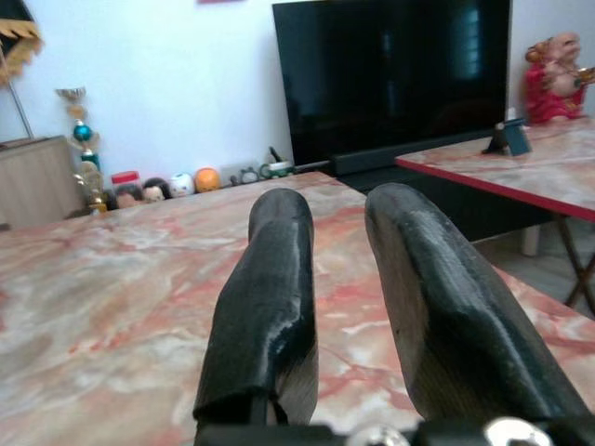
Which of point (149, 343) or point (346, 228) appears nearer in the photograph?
point (149, 343)

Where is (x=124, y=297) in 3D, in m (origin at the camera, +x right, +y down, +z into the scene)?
(-0.220, 0.097, 0.476)

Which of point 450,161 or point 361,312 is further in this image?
point 450,161

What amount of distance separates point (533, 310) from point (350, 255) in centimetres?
21.7

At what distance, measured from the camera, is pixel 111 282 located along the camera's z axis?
1.718 ft

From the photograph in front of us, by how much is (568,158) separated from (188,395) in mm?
890

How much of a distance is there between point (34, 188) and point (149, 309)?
940mm

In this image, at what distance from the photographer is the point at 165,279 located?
0.511m

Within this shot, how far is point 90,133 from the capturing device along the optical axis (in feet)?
4.790

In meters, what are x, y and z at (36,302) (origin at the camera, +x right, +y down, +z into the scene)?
(-0.348, 0.109, 0.500)

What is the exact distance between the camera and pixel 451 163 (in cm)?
90.3

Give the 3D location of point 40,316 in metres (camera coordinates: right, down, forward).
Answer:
(-0.317, 0.117, 0.462)

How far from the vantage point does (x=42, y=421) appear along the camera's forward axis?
0.972ft

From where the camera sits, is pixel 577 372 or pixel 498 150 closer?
pixel 577 372

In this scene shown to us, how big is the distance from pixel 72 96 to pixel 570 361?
1647 millimetres

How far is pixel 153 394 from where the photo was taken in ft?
1.007

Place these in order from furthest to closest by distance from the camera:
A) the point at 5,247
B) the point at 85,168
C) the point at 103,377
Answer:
the point at 85,168 > the point at 5,247 > the point at 103,377

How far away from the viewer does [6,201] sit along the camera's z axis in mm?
959

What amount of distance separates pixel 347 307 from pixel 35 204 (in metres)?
1.103

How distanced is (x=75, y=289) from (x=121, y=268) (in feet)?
0.223

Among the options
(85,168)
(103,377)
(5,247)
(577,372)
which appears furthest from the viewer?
(85,168)

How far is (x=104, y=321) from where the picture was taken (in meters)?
0.428

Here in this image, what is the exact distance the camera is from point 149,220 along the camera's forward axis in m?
0.796
